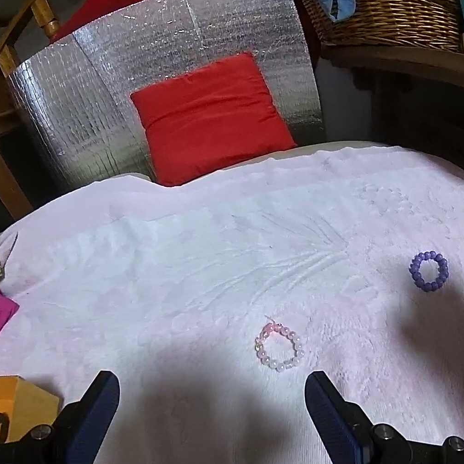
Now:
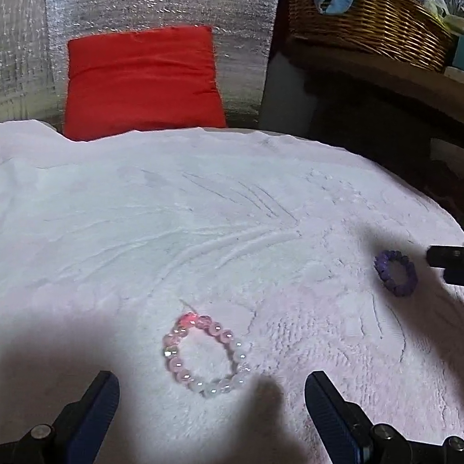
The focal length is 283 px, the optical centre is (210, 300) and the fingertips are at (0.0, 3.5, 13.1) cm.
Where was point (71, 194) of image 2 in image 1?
[182, 243]
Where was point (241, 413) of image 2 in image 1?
[298, 380]
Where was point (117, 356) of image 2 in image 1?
[227, 353]
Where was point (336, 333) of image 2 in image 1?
[364, 327]
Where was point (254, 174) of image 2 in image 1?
[315, 202]
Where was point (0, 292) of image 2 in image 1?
[148, 322]
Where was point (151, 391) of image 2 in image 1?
[247, 370]
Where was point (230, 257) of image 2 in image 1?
[295, 282]
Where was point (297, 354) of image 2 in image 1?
[335, 343]
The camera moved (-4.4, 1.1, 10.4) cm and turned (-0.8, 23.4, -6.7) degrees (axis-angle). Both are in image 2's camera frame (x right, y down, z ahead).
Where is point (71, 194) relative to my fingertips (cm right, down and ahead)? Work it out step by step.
In image 1: (182, 243)
Lens distortion: too large to triangulate
Depth ≈ 26.4 cm
Right of the camera ≈ -15.0 cm
Down from the camera ≈ -11.5 cm
From the fingertips = (right, down, depth) − fingertips = (-15.0, -11.5, 26.4) − (0.0, 3.5, 13.1) = (-15.0, -15.0, 13.3) cm
Would closing now pinch that exact spot? no
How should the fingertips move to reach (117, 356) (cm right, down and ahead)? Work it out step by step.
In image 1: (227, 353)
Lens distortion: too large to triangulate
Depth ≈ 14.5 cm
Right of the camera ≈ -5.0 cm
Down from the camera ≈ 3.1 cm
From the fingertips = (right, down, depth) − fingertips = (-5.0, 3.1, 14.5) − (0.0, 3.5, 13.1) = (-5.0, -0.4, 1.4) cm
Would closing now pinch that exact spot? no
